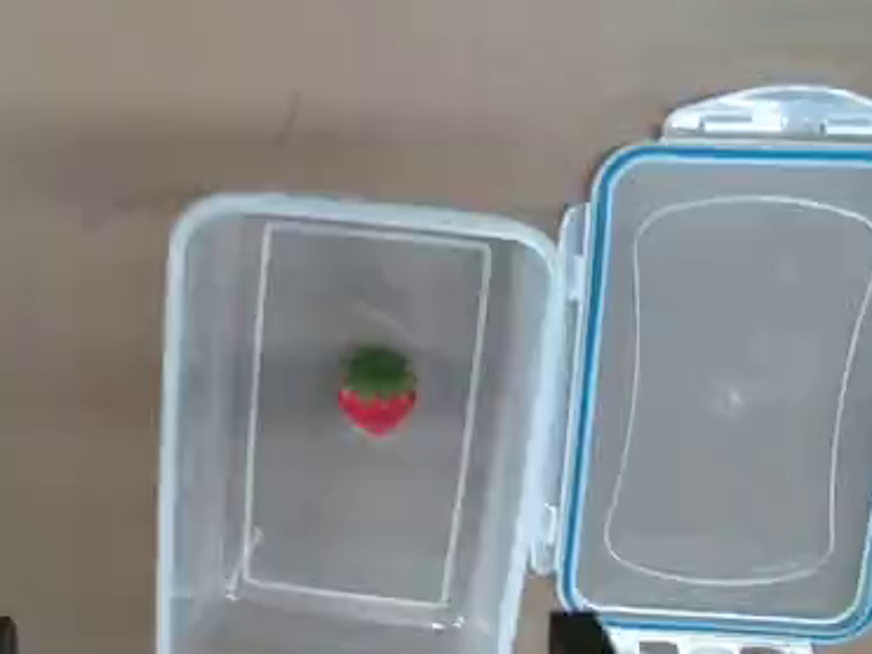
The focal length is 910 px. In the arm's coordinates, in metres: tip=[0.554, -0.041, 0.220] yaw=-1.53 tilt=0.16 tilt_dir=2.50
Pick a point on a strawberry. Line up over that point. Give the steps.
Strawberry: at (377, 396)
Where the gripper would land: (376, 309)
Gap right in the picture ≈ 0.002 m
Gap up in the picture ≈ -0.029 m
Picture right, in the arm's axes = (cos(yaw), sin(yaw)) = (cos(-1.53), sin(-1.53)) = (0.041, -0.999)
Picture up, in the arm's axes = (-sin(yaw), cos(yaw)) = (0.999, 0.041)
Move = gap right · picture right + gap up · picture up = 0.002 · (0.041, -0.999) + (-0.029) · (0.999, 0.041) = (-0.029, -0.003) m
Target = tip + move = (0.554, -0.041) + (-0.029, -0.003) = (0.525, -0.044) m
Length of the move = √((-0.029)² + (-0.003)²) = 0.029 m
Lined up before the move (within 0.02 m)? 0.029 ≥ 0.02, so no
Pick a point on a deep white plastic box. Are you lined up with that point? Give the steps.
Deep white plastic box: at (706, 408)
Where the gripper would land: (376, 309)
Gap right in the picture ≈ 0.131 m
Gap up in the picture ≈ -0.037 m
Picture right, in the arm's axes = (cos(yaw), sin(yaw)) = (cos(-1.53), sin(-1.53)) = (0.041, -0.999)
Picture up, in the arm's axes = (-sin(yaw), cos(yaw)) = (0.999, 0.041)
Move = gap right · picture right + gap up · picture up = 0.131 · (0.041, -0.999) + (-0.037) · (0.999, 0.041) = (-0.032, -0.132) m
Target = tip + move = (0.554, -0.041) + (-0.032, -0.132) = (0.522, -0.173) m
Length of the move = √((-0.032)² + (-0.132)²) = 0.136 m
Lined up (within 0.02 m)? 0.136 ≥ 0.02, so no
